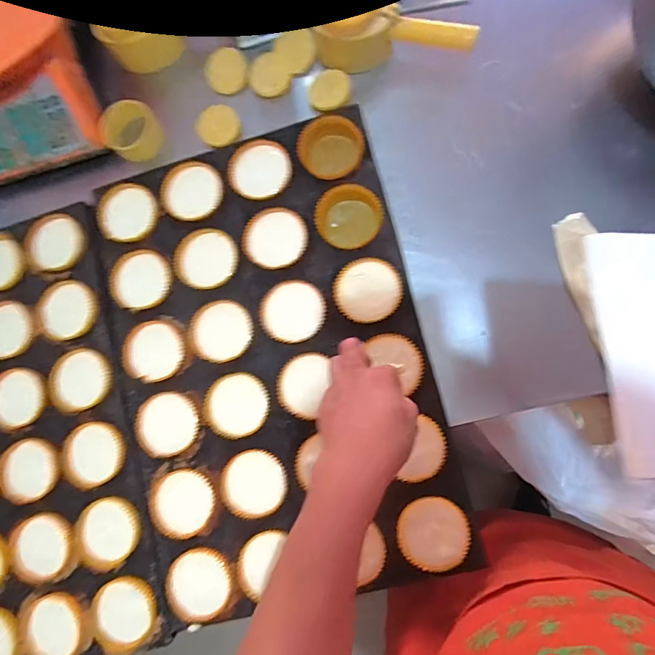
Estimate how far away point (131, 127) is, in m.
0.55
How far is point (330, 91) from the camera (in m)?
0.54
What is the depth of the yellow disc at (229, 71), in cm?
57.4
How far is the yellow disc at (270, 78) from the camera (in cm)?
56.6
